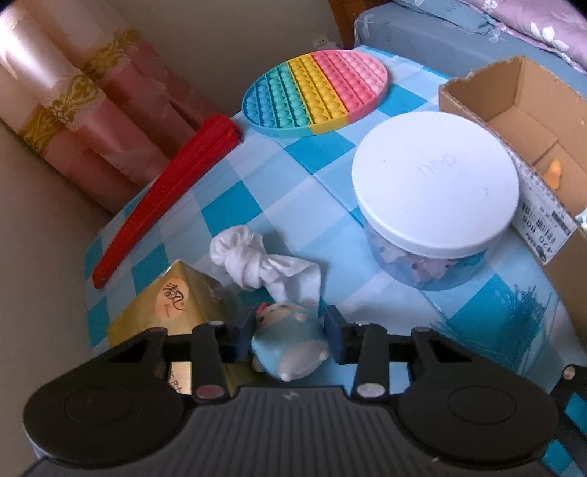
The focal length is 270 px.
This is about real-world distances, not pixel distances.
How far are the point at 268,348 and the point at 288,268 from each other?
6.3cm

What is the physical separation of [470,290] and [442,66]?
0.734 m

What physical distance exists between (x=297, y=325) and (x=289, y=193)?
0.141 meters

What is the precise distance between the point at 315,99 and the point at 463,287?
25.6cm

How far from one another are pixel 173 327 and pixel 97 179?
1.444ft

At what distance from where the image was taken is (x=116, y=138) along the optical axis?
33.5cm

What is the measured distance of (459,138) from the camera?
0.130 meters

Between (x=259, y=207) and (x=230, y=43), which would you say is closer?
(x=259, y=207)

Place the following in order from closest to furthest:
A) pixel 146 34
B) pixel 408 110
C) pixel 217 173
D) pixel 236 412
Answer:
1. pixel 236 412
2. pixel 408 110
3. pixel 217 173
4. pixel 146 34

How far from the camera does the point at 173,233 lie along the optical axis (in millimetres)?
288

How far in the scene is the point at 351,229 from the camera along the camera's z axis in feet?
0.698

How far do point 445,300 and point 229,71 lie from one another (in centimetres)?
105.2

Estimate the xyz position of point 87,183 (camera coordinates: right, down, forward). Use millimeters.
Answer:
(-395, -123, 412)

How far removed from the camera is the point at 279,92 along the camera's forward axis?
0.325 m

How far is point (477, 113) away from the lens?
182mm

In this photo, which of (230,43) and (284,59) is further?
(284,59)

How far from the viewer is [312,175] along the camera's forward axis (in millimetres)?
254

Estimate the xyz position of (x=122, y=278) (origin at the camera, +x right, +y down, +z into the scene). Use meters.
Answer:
(-0.207, 0.040, 0.290)

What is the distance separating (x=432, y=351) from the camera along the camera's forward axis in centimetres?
7.3

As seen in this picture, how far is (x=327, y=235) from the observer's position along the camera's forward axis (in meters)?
0.218

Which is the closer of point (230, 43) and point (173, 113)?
point (173, 113)

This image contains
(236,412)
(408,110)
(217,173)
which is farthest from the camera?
(217,173)

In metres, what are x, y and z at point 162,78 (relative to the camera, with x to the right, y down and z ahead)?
(-0.383, -0.502, 0.636)
